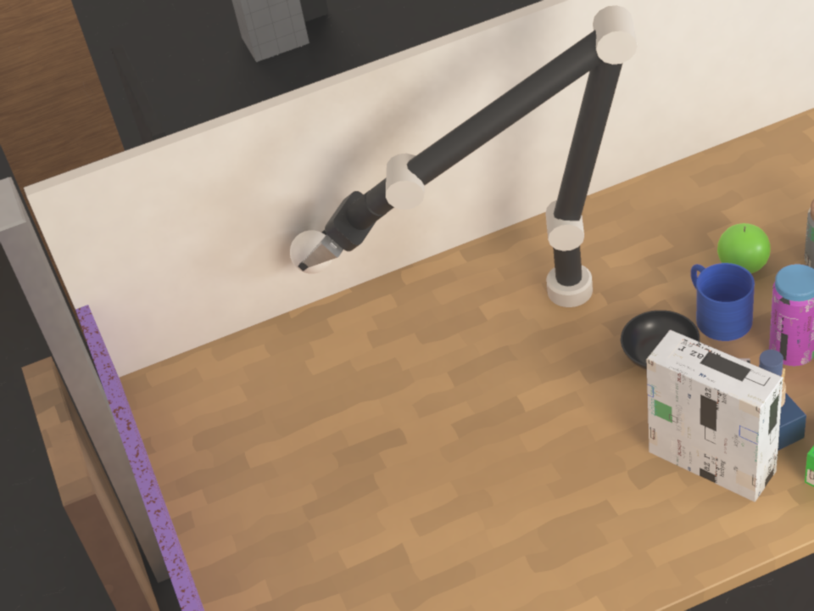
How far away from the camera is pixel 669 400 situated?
197.1cm

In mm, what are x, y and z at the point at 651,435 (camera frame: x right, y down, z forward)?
(342, 182, 2053)

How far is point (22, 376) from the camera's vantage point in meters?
3.58

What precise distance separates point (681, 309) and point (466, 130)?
0.49 m

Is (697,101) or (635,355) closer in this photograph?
(635,355)

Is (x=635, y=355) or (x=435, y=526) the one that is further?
(x=635, y=355)

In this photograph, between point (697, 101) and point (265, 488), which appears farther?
point (697, 101)

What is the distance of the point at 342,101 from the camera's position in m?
2.15

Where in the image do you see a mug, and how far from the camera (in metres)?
(723, 300), 2.260 metres

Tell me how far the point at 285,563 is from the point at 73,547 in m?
1.30

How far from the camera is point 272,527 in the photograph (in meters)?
2.08

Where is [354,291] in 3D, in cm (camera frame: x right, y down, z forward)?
(-8.6, -2.3, 238.8)

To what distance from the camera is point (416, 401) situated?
7.245ft

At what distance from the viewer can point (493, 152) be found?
7.627 ft

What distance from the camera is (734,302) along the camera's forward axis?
2149mm

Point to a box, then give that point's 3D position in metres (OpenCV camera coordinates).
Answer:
[713, 414], at (0.402, 0.143, 1.930)

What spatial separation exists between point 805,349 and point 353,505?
0.69 meters

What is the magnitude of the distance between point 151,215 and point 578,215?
629 mm

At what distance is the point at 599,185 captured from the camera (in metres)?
2.47
